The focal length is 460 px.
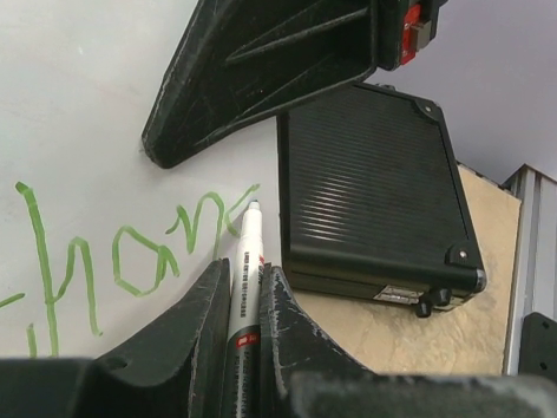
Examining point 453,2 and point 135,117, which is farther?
point 453,2

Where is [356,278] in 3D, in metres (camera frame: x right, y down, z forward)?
(0.057, 0.050, 0.336)

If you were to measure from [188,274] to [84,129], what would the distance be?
0.08 meters

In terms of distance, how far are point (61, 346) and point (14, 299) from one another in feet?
0.10

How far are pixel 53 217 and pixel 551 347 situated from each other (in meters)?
0.41

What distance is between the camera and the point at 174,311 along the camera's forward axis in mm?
96

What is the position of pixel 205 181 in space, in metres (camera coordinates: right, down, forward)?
(-0.026, -0.010, 0.165)

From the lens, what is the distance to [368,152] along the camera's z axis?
38.6 cm

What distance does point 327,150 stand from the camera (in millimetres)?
372

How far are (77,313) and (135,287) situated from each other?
0.02 meters

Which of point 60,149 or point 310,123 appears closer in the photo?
point 60,149

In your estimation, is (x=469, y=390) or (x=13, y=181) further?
(x=13, y=181)

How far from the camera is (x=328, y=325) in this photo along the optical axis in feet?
1.17

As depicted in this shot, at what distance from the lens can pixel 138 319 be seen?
0.589 ft

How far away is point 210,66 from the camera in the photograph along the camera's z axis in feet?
0.43

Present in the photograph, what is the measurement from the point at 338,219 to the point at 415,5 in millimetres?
209

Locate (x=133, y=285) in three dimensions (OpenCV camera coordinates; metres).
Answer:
(-0.053, 0.028, 0.168)

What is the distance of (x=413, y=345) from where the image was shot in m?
0.37

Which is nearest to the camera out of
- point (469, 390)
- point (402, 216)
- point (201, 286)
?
point (469, 390)

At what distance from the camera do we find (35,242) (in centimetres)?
13.1

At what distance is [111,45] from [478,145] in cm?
51.1

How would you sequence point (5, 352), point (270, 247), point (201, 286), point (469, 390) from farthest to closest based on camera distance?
point (270, 247) → point (5, 352) → point (201, 286) → point (469, 390)

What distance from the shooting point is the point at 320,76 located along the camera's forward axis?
15.6cm
